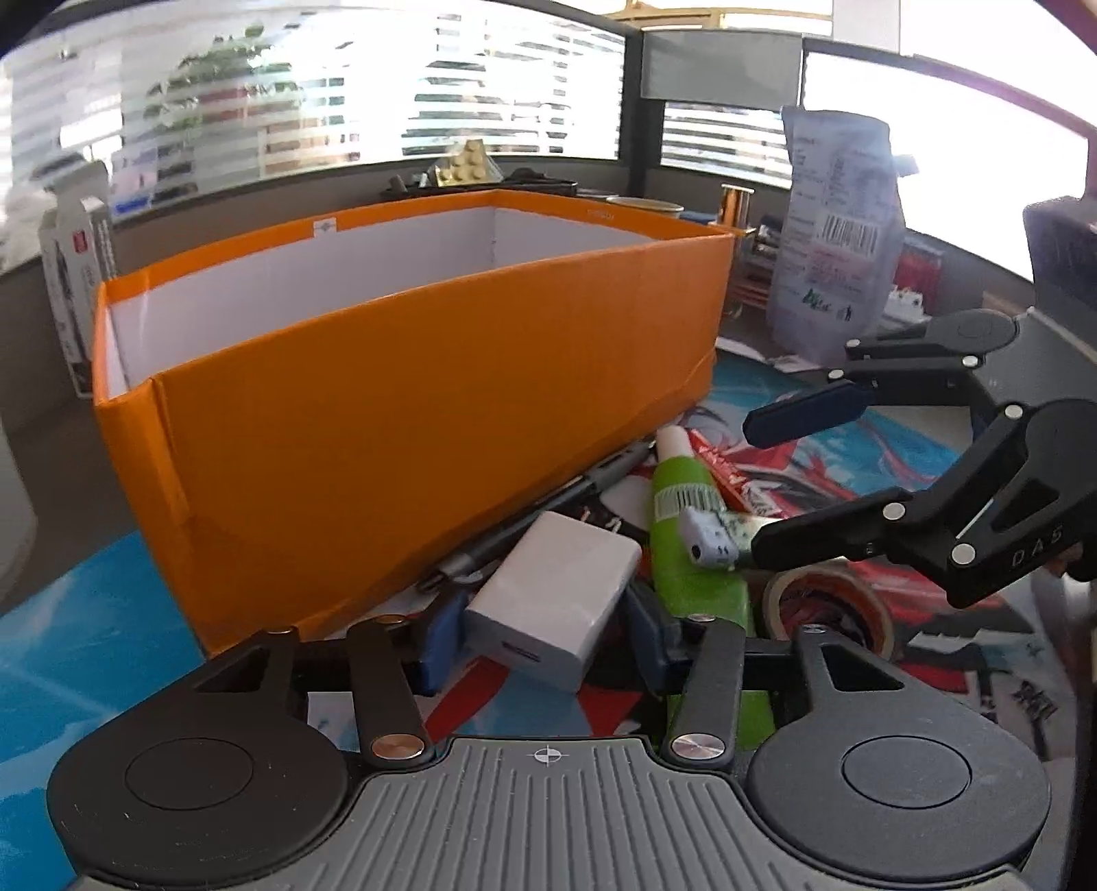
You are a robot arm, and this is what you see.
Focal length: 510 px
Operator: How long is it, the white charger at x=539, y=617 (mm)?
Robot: 50mm
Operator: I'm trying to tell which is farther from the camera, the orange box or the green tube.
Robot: the green tube
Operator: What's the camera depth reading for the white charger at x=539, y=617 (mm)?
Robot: 134mm
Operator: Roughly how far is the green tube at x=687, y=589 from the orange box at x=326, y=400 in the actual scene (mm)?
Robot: 122mm
